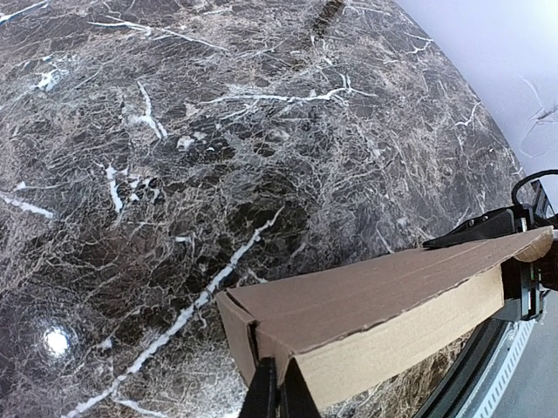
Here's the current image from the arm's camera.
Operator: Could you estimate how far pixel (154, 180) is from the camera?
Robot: 0.220 meters
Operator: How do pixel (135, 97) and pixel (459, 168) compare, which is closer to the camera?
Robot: pixel (135, 97)
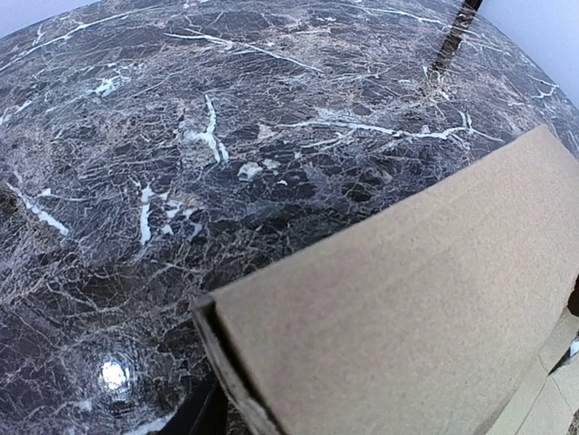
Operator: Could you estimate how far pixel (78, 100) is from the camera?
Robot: 0.214 meters
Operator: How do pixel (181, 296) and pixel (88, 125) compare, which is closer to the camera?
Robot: pixel (181, 296)
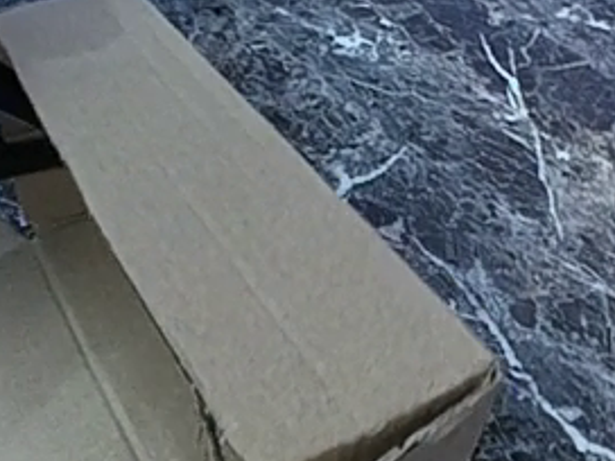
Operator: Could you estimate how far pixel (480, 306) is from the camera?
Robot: 0.401 meters
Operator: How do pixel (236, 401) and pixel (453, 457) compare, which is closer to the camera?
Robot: pixel (236, 401)
